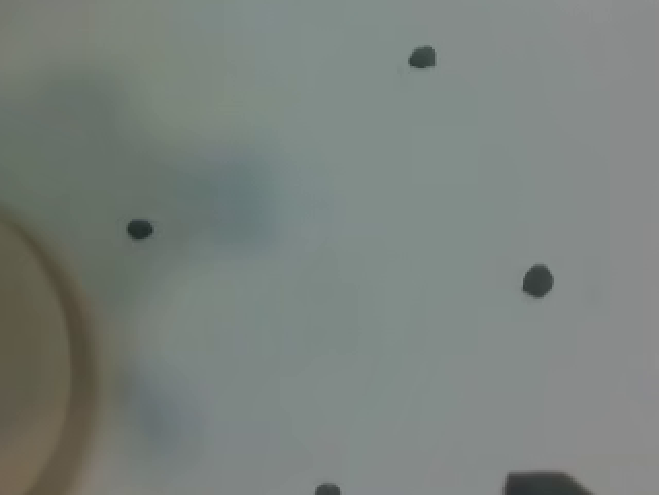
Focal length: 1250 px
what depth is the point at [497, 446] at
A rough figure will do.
13 inches
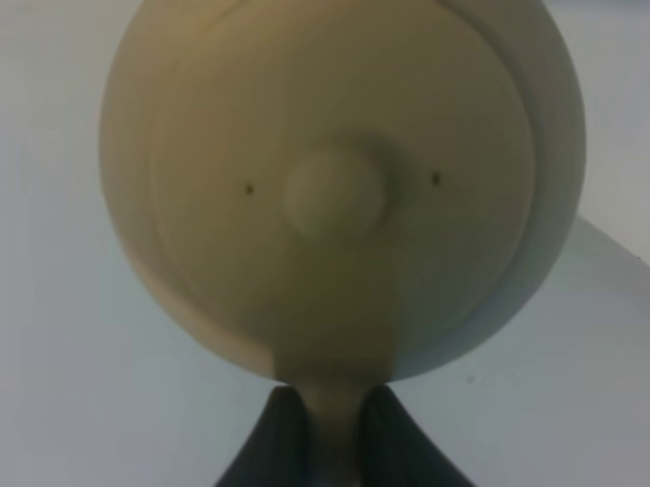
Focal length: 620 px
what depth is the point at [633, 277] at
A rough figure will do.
12 inches
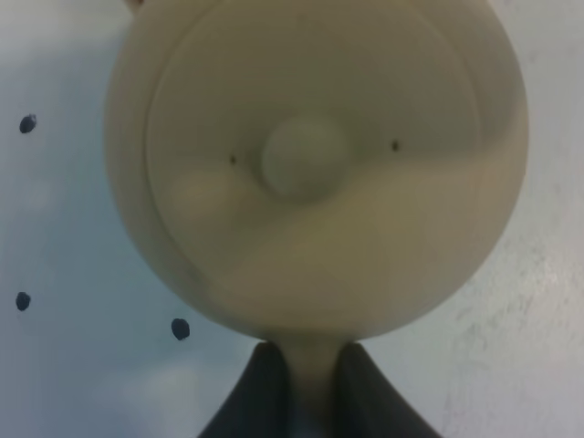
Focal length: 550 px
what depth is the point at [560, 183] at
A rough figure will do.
9 inches
